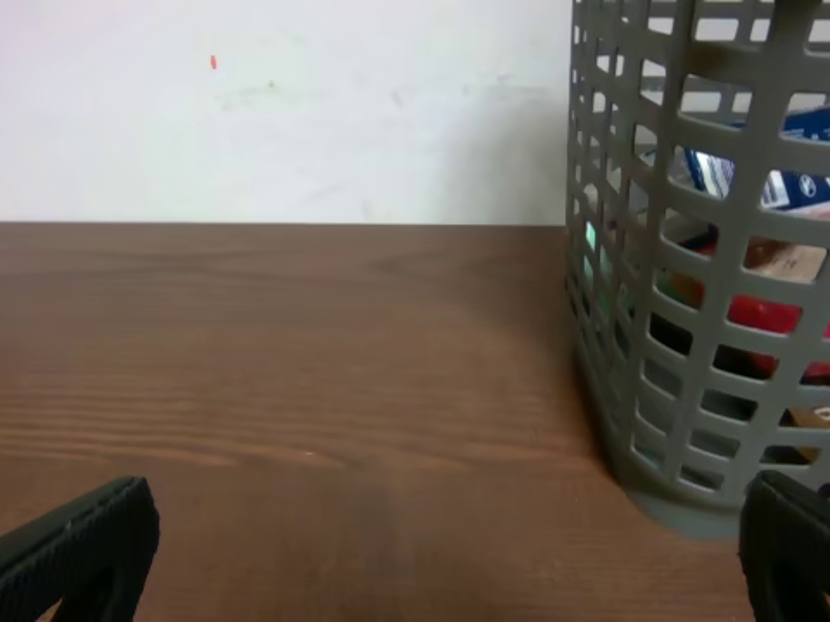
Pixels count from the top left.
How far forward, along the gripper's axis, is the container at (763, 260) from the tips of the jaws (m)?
Around 0.118 m forward.
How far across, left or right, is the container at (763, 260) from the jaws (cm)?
12.4 cm to the right, more or less.
